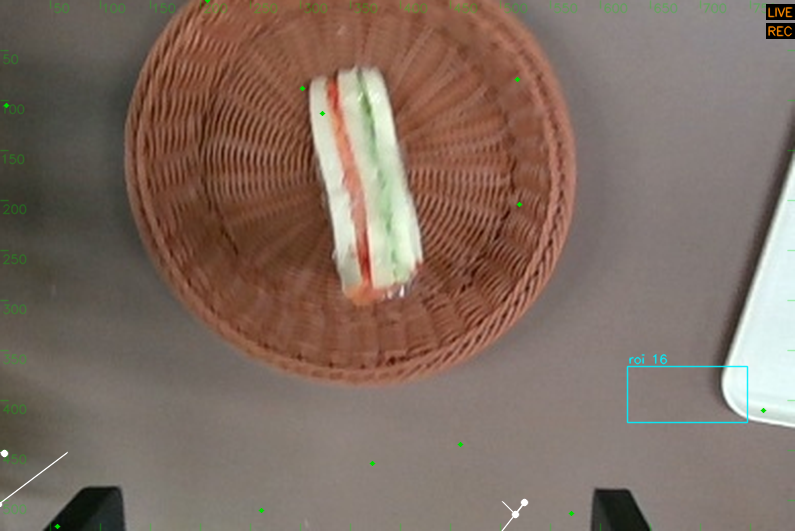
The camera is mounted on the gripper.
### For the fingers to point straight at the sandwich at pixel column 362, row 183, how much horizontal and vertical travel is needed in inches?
0.9 to the left; 1.5 up

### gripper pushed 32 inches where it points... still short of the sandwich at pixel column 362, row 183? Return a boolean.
False

